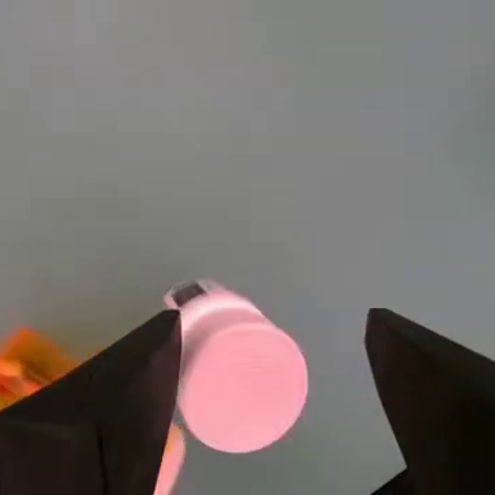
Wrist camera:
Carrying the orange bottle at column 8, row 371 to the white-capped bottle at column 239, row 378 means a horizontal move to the right in the frame.
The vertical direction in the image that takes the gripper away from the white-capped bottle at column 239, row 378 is up.
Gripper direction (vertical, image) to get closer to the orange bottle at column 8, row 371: down.
